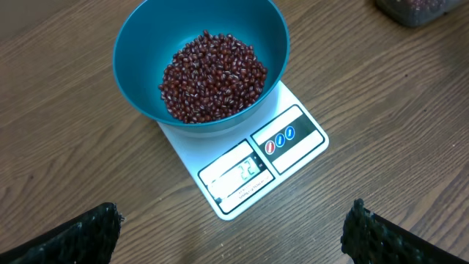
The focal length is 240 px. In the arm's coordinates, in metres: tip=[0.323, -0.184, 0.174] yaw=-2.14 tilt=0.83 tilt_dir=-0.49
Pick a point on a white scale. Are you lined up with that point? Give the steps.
White scale: at (289, 139)
Going straight down, the gripper lands at: (247, 222)
Gap right in the image ≈ 0.048 m
Gap up in the image ≈ 0.088 m
Image right, in the arm's axes = (cos(yaw), sin(yaw)) = (cos(-2.14), sin(-2.14)) = (-0.539, -0.842)
Image up, in the arm's axes = (-sin(yaw), cos(yaw)) = (0.842, -0.539)
Move = gap right × image right + gap up × image up = 0.048 × (-0.539, -0.842) + 0.088 × (0.842, -0.539) = (0.048, -0.088) m
Target = tip + move = (0.323, -0.184) + (0.048, -0.088) = (0.371, -0.272) m
Distance to move = √(0.048² + (-0.088)²) = 0.100 m
Lined up (within 0.02 m)? 0.100 ≥ 0.02, so no
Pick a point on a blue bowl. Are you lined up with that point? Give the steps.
Blue bowl: at (135, 81)
Going straight down, the gripper lands at: (247, 222)
Gap right in the image ≈ -0.111 m
Gap up in the image ≈ 0.132 m
Image right, in the arm's axes = (cos(yaw), sin(yaw)) = (cos(-2.14), sin(-2.14)) = (-0.539, -0.842)
Image up, in the arm's axes = (-sin(yaw), cos(yaw)) = (0.842, -0.539)
Move = gap right × image right + gap up × image up = -0.111 × (-0.539, -0.842) + 0.132 × (0.842, -0.539) = (0.171, 0.022) m
Target = tip + move = (0.323, -0.184) + (0.171, 0.022) = (0.494, -0.162) m
Distance to move = √(0.171² + 0.022²) = 0.172 m
Lined up (within 0.02 m)? 0.172 ≥ 0.02, so no
